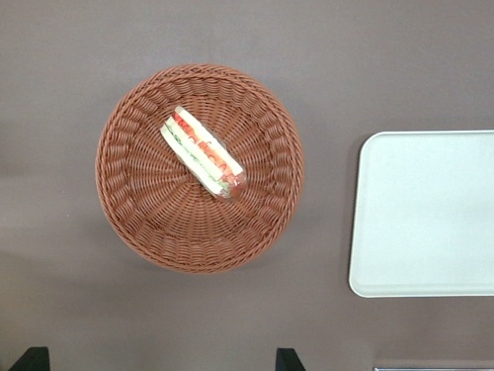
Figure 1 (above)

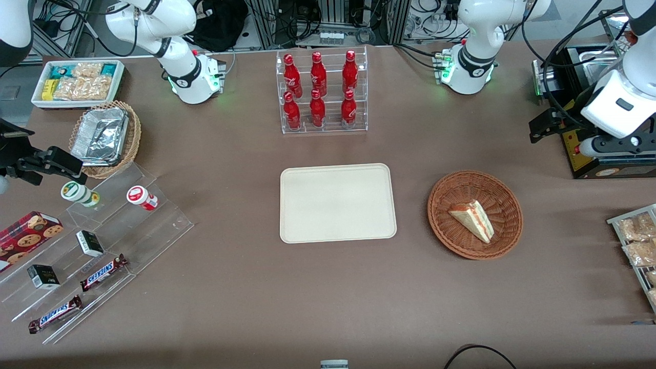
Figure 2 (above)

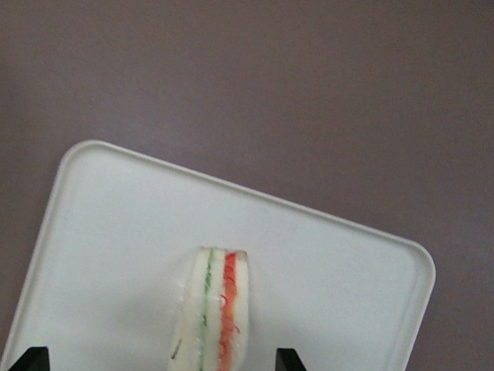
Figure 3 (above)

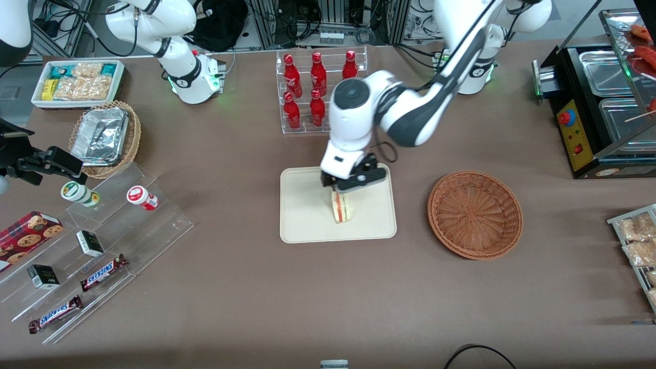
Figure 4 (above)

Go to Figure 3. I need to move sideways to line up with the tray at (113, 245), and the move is 6.5 cm to the left.
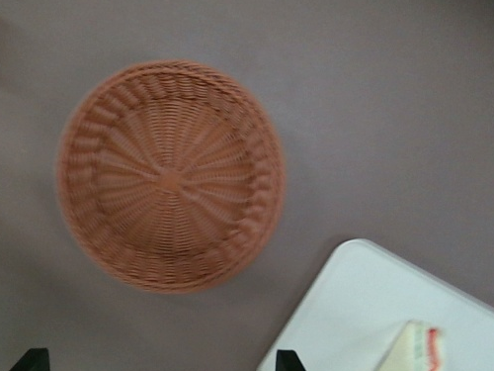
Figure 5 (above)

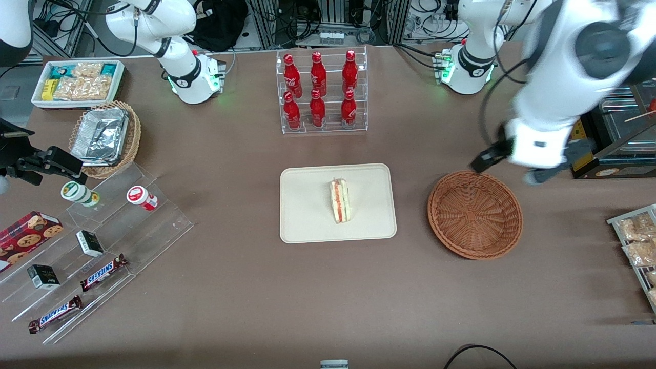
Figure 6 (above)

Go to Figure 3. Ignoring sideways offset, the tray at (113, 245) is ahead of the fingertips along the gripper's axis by 21.1 cm.
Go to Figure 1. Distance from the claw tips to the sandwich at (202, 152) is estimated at 36.2 cm.
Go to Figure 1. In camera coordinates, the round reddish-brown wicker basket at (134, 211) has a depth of 59.4 cm.
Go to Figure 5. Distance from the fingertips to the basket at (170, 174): 38.8 cm.
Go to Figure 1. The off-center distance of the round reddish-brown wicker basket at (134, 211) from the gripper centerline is 7.8 cm to the left.
